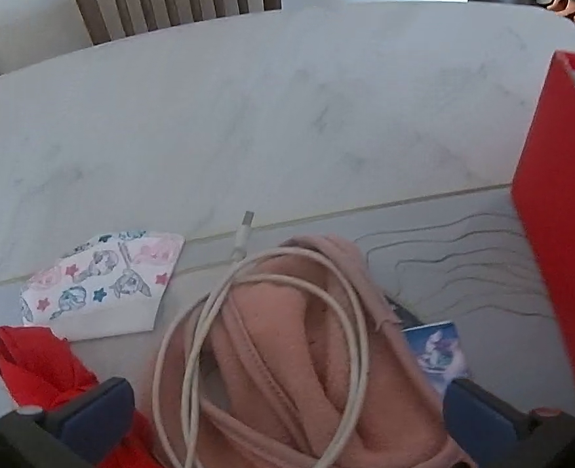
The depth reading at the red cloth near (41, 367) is 18.8cm.
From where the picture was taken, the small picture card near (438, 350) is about 19.1cm away.
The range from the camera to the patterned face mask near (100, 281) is 25.4cm.
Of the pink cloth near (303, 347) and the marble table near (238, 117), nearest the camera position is the pink cloth.
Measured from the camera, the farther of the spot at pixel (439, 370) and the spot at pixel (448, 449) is the spot at pixel (439, 370).
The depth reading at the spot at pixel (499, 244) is 25.4cm.
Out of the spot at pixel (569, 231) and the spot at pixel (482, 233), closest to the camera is the spot at pixel (569, 231).
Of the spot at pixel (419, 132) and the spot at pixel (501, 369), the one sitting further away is the spot at pixel (419, 132).
